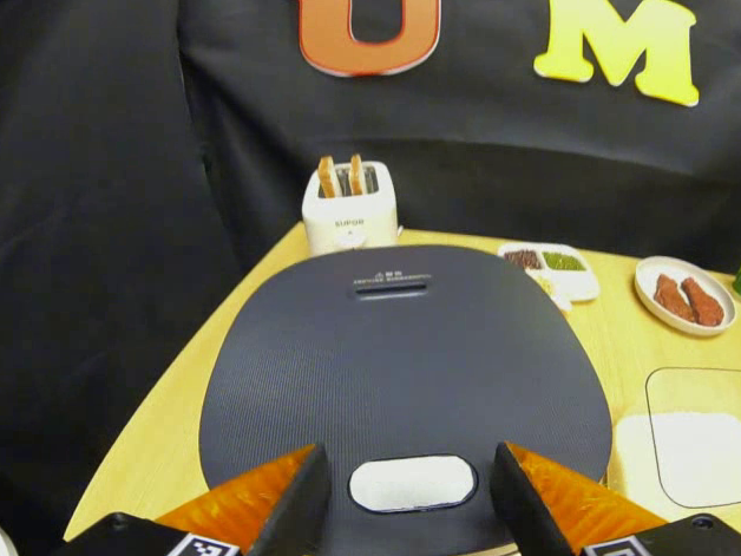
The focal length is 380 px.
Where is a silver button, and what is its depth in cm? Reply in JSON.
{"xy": [412, 483], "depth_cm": 13.0}
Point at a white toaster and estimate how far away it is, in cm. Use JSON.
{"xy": [349, 210], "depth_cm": 41.4}
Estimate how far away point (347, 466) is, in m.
0.137
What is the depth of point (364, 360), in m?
0.180
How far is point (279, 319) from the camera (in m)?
0.205
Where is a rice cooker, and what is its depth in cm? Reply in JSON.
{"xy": [399, 361], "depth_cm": 17.9}
